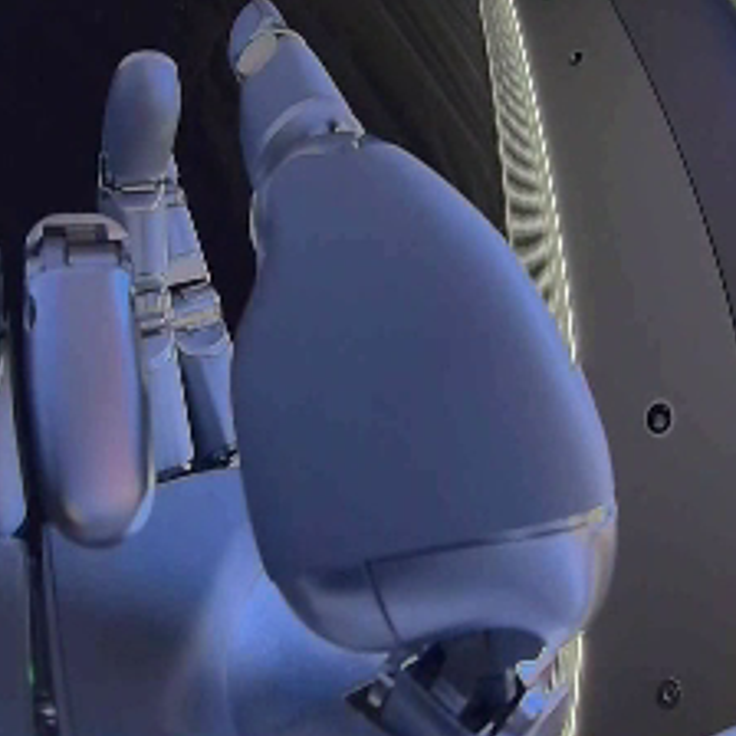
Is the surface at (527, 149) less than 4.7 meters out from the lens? Yes
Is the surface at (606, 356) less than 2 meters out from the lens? Yes
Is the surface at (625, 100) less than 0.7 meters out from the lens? No
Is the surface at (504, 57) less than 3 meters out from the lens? Yes
